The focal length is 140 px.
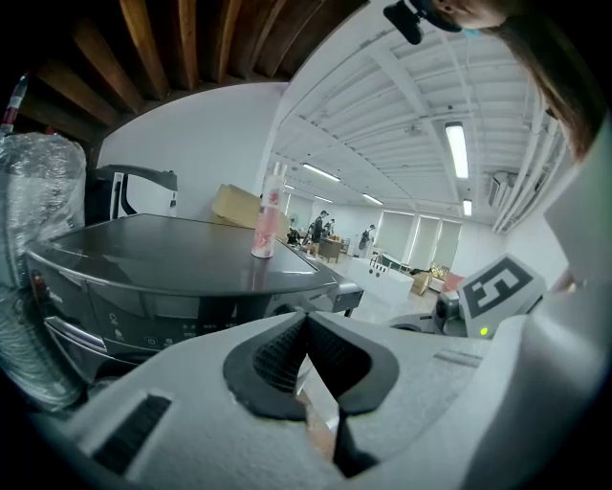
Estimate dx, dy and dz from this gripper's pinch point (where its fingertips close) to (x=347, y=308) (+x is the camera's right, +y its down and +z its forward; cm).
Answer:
(28.3, 42.6, 84.0)

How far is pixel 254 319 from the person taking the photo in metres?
0.176

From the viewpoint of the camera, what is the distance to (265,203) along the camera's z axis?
0.290 m

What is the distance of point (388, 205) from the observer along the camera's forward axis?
4851mm

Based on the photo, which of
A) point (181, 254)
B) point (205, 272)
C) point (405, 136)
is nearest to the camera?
point (205, 272)

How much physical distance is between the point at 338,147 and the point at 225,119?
7.572ft

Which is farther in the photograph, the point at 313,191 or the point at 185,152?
the point at 313,191

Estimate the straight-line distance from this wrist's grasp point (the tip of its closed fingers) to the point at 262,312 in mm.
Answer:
108

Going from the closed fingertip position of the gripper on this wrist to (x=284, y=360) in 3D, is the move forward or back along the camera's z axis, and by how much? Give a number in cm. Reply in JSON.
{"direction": "back", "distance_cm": 3.8}

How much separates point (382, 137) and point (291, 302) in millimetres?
2829

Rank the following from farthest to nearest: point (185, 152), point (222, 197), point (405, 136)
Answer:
point (405, 136) → point (185, 152) → point (222, 197)

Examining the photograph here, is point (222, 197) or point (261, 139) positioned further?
point (261, 139)

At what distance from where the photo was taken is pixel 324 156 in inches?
126.19

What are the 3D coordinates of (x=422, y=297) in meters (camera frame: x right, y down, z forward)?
(3.249, 1.575, 3.272)

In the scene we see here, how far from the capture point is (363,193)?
189.09 inches

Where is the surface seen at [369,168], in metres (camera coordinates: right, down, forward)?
(1.547, -1.781, 3.168)

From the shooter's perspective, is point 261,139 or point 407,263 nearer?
point 261,139

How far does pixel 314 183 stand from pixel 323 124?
255.8 centimetres

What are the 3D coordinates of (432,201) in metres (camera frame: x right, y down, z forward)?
(3.960, -1.253, 3.598)

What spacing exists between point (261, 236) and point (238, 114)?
63.74 inches

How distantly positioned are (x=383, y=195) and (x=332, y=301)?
556.1cm

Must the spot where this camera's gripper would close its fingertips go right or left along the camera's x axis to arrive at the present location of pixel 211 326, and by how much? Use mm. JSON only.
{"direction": "left", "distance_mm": 126}

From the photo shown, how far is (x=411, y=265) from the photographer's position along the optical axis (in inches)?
175.16

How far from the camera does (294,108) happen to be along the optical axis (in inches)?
59.41

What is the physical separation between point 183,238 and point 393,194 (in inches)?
213.42

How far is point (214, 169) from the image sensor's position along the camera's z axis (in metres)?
1.178

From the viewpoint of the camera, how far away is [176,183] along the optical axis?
894mm
